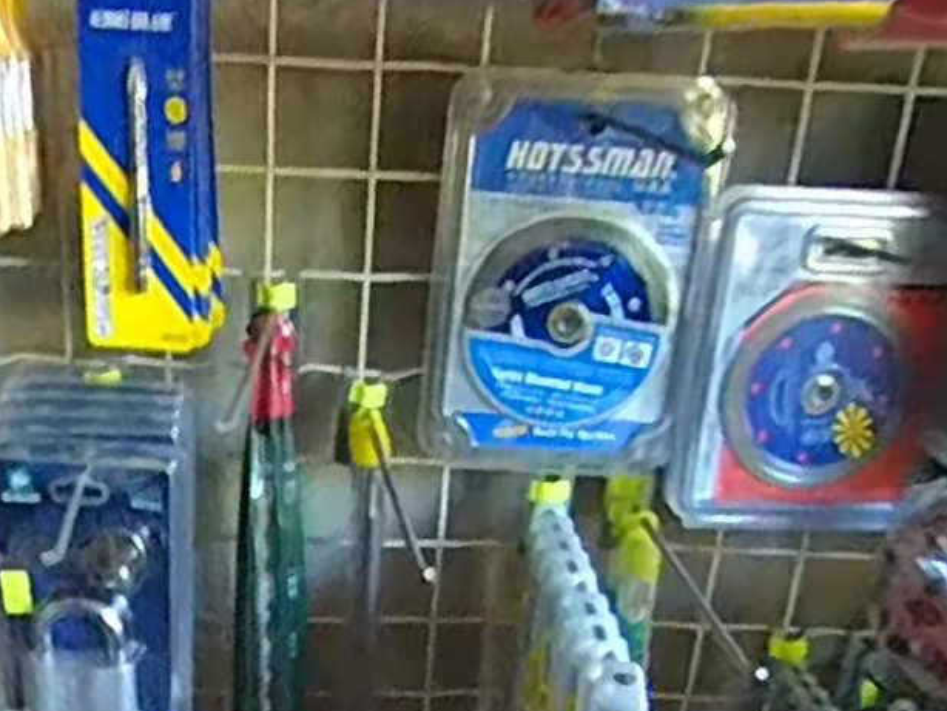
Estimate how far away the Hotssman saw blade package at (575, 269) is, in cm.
54.3
